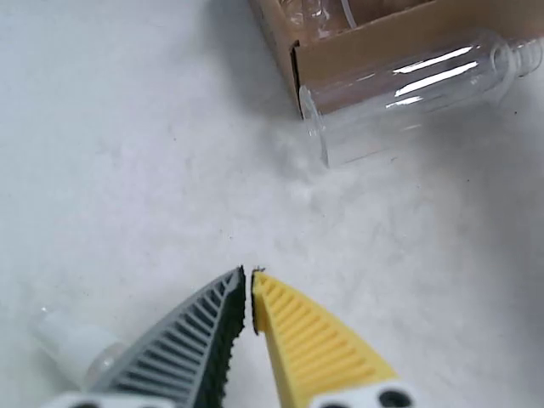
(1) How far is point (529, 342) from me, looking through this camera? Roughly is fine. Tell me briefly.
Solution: Looks like 152 mm.
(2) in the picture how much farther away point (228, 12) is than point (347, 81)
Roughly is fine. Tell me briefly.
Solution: Depth difference is 77 mm.
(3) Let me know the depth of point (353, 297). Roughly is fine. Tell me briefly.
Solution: I'd say 170 mm.
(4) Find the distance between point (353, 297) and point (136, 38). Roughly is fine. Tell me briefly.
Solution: About 235 mm.
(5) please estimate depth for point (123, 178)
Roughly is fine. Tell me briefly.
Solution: Close to 222 mm.
